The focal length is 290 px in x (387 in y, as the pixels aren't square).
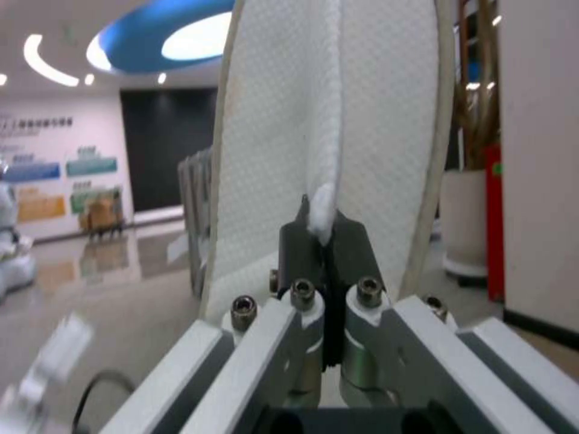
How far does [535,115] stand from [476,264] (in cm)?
70.9

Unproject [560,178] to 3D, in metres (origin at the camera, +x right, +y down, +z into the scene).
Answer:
(0.912, -0.097, 0.972)

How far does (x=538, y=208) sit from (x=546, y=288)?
22.0 cm

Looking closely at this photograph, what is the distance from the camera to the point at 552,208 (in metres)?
1.002

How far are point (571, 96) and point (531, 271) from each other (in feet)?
1.559

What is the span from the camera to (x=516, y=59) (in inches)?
41.04

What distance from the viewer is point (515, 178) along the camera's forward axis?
110.2 centimetres

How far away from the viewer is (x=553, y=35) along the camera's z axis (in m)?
0.939

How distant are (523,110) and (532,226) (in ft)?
1.055

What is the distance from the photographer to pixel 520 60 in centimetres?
103.4

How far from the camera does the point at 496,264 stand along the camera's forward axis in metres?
1.356

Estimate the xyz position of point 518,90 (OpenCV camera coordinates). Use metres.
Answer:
(0.834, -0.344, 1.053)

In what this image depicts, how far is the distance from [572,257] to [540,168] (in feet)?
0.804

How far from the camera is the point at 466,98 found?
5.276 ft

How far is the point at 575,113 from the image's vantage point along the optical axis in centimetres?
91.4

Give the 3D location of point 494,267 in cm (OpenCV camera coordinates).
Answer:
(96.6, 18.2, 136.5)

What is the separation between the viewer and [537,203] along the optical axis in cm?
104.3
